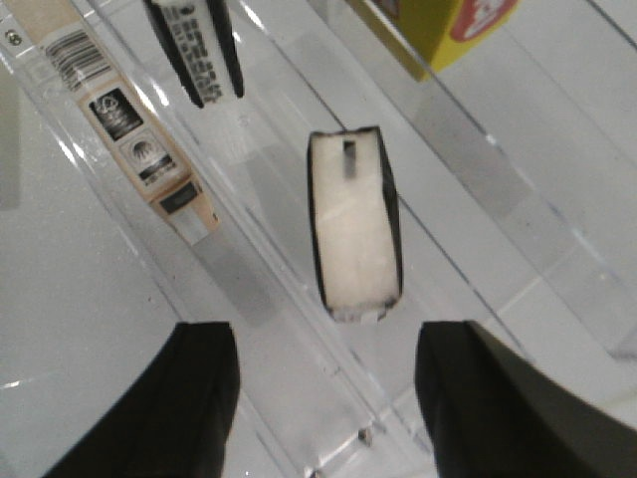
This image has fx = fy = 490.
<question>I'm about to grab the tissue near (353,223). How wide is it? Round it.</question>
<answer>3 cm</answer>
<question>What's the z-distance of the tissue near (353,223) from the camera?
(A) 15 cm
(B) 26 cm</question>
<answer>(A)</answer>
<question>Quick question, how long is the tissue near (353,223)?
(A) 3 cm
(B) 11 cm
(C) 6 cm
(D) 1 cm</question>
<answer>(C)</answer>
